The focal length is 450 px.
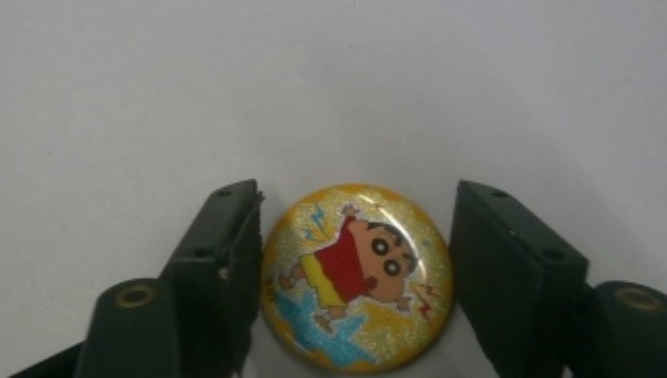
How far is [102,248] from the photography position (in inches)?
4.32

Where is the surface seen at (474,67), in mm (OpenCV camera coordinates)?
(43, -37, 140)

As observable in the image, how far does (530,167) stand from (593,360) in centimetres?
7.0

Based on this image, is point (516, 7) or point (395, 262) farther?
point (516, 7)

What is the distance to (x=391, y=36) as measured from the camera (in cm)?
14.5

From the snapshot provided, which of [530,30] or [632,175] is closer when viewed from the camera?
[632,175]

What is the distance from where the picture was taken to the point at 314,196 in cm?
11.3

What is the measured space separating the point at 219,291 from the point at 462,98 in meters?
0.097

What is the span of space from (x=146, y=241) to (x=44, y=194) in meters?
0.032

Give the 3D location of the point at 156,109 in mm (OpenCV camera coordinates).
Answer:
(-51, -23, 129)

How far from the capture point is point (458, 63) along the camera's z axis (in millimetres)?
141

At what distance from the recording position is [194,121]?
0.419 ft

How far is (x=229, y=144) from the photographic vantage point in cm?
12.4

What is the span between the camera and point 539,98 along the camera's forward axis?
13.6 cm

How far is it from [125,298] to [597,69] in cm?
14.5

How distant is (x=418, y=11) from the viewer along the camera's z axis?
150mm

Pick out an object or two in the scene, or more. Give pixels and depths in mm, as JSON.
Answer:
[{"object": "round yellow badge", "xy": [356, 277], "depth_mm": 102}]
